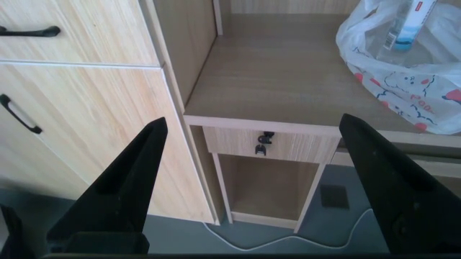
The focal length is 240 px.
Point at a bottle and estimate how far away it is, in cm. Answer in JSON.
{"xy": [399, 34], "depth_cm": 46.8}
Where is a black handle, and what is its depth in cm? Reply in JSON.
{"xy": [37, 129], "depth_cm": 58.2}
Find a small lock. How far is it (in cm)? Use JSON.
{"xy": [260, 150], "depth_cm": 50.5}
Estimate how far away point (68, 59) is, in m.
0.41
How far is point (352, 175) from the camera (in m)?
1.07
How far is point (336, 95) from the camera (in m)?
0.48
